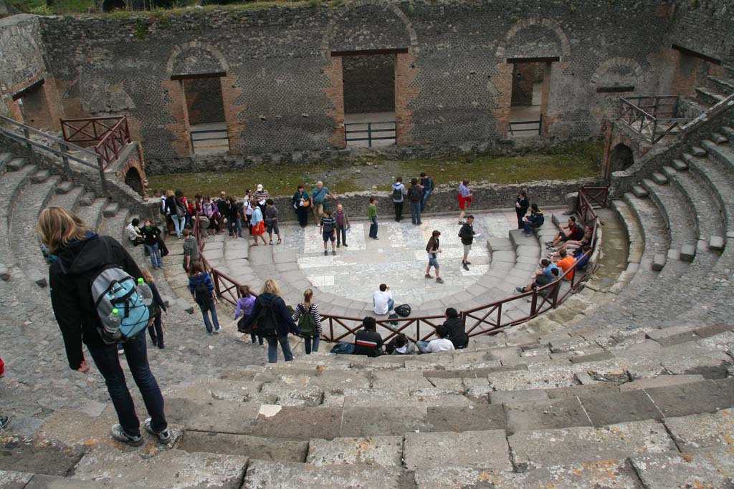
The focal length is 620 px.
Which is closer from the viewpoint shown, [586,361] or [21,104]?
[586,361]

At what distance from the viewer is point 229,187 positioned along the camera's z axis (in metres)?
16.7

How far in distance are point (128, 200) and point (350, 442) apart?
10029 mm

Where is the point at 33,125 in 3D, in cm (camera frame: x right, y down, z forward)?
(-871, -311, 1619)

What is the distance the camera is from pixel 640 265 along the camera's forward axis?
412 inches

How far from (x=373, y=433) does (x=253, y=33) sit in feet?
47.8

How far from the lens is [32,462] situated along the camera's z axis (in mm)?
4086

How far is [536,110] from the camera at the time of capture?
2292 centimetres

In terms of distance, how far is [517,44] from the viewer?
17484 mm

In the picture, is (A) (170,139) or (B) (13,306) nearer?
(B) (13,306)

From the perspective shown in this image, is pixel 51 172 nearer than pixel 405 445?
No

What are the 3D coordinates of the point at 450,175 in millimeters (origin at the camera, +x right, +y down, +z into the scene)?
(2308, -1922, 17141)

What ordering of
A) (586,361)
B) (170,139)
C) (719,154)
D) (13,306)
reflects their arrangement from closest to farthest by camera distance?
1. (586,361)
2. (13,306)
3. (719,154)
4. (170,139)

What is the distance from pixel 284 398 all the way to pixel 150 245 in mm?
6752

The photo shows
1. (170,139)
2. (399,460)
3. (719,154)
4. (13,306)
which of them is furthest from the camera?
(170,139)

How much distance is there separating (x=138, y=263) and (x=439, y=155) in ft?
34.1

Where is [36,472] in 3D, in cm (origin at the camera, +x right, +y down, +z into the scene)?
(-211, 146, 397)

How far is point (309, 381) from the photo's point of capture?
19.7 ft

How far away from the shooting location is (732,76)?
1468cm

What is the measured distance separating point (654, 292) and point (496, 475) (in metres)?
6.34

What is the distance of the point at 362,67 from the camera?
22.8m

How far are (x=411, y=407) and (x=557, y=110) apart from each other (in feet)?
50.7

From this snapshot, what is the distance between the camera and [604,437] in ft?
13.7
